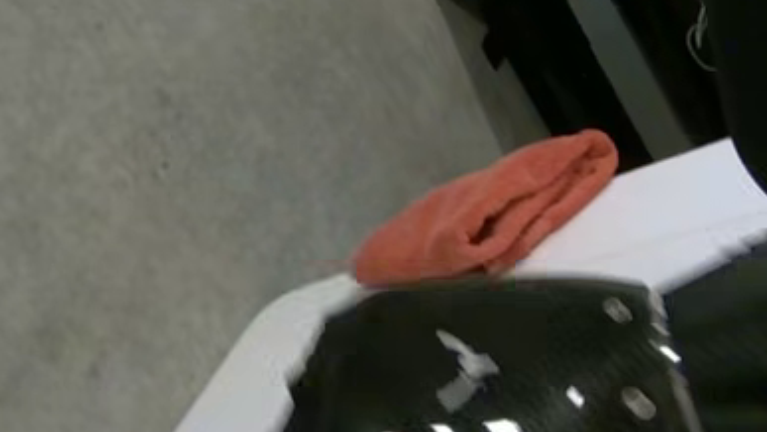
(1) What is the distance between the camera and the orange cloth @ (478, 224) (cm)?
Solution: 67.0
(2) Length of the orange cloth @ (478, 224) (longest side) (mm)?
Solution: 277
